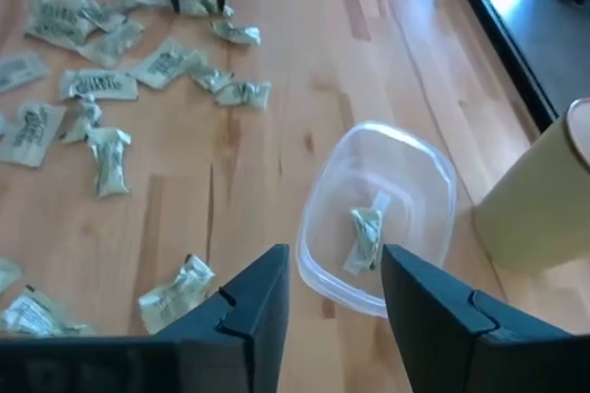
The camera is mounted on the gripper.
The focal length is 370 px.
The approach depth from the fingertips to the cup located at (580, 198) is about 0.114 meters.
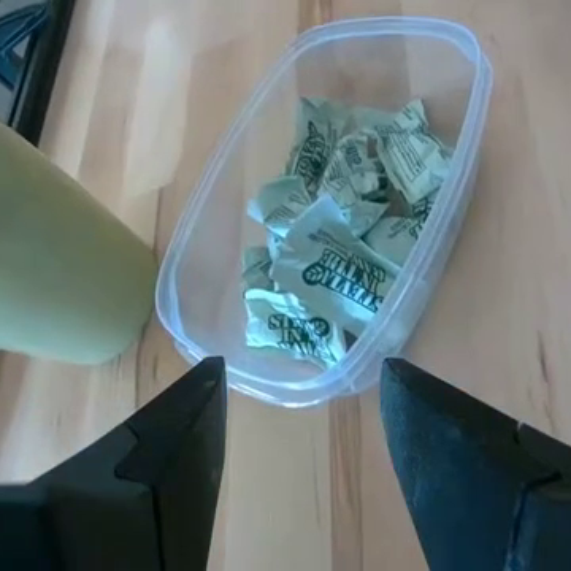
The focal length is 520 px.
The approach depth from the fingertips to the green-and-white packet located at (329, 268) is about 0.072 meters.
